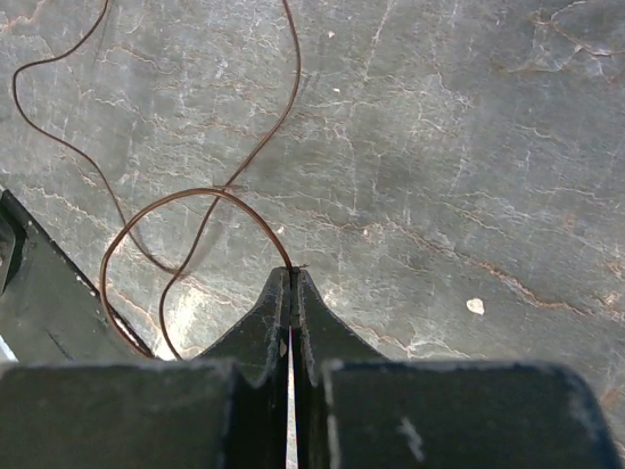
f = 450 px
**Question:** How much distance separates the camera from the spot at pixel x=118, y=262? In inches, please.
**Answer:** About 11.6 in from the camera.

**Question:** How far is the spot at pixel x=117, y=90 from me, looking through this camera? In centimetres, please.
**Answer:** It's 28.2 cm away.

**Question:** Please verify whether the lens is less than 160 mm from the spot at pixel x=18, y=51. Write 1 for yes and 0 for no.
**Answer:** 0

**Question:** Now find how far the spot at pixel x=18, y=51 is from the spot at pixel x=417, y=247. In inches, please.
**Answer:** About 13.7 in, straight-line.

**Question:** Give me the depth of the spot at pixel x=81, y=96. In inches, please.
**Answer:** The depth is 11.9 in.

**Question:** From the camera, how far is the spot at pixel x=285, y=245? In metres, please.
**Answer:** 0.226 m from the camera.

